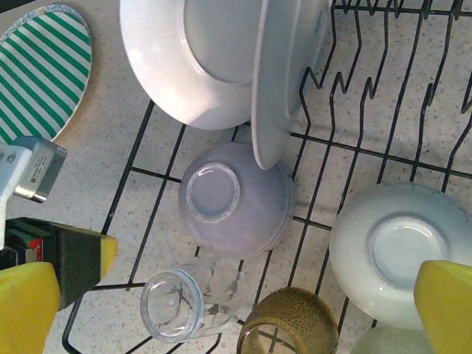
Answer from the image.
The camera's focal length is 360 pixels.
From the viewpoint of someone looking back toward the camera, is the cream cup seen at column 403, row 249 right of the textured amber cup seen at column 288, row 327?
no
If you stood where the camera is, facing the same way, which way, left or right, would you turn your head to look straight at the cream cup seen at column 403, row 249?
right
Sorting the cream cup seen at column 403, row 249 and the textured amber cup seen at column 288, row 327 by pixel row counted from the top, largest first, which ends up first in the list: the textured amber cup seen at column 288, row 327 or the cream cup seen at column 403, row 249?
the textured amber cup
